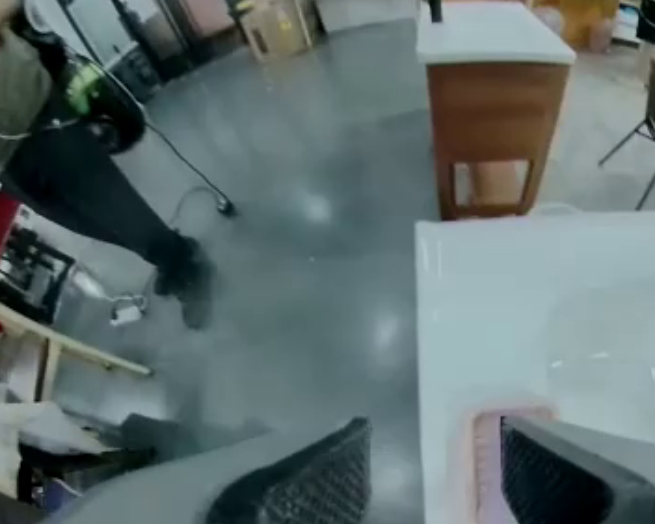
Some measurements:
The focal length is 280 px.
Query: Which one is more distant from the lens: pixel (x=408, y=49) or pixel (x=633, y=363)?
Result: pixel (x=408, y=49)
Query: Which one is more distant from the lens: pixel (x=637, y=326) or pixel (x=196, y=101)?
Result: pixel (x=196, y=101)
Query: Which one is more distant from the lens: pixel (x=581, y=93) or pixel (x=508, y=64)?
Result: pixel (x=581, y=93)
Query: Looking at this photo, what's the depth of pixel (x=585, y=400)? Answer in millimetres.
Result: 218
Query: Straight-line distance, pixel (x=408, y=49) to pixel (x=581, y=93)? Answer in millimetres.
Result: 1383
